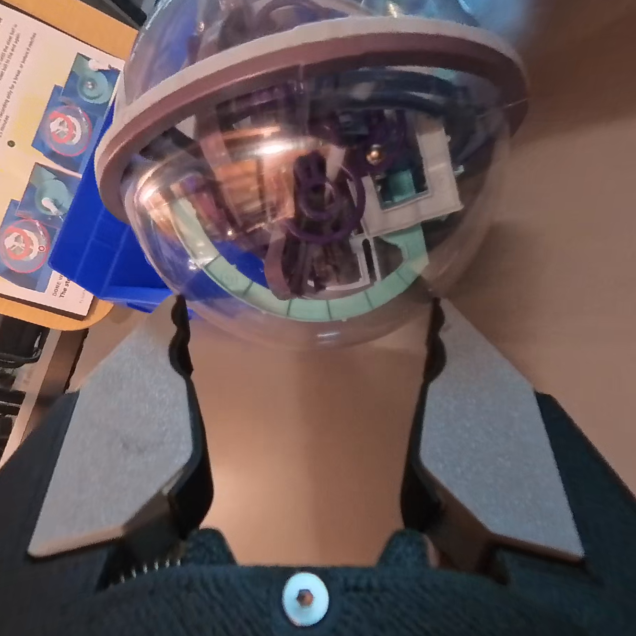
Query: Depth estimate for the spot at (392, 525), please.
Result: 18.2 centimetres.
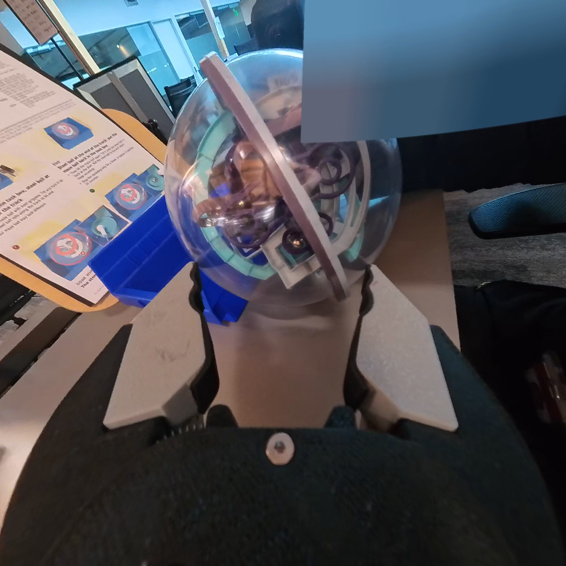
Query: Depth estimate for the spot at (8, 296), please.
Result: 157.7 centimetres.
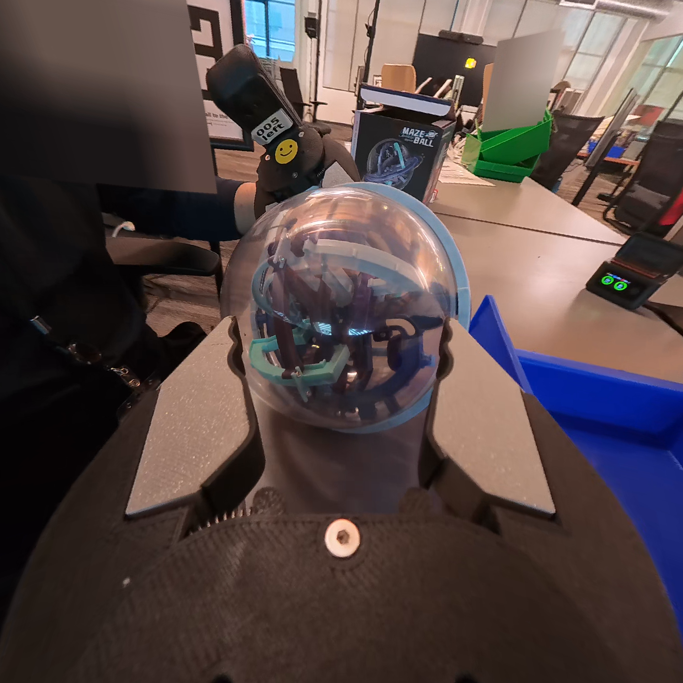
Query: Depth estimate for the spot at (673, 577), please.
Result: 17.9 centimetres.
